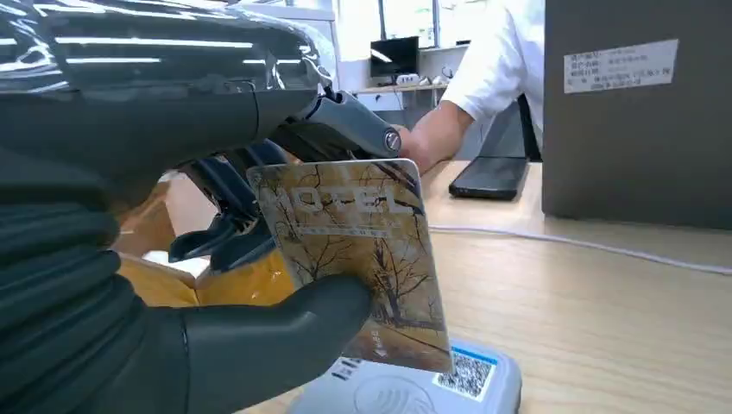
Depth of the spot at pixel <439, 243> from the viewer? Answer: 0.34 metres.
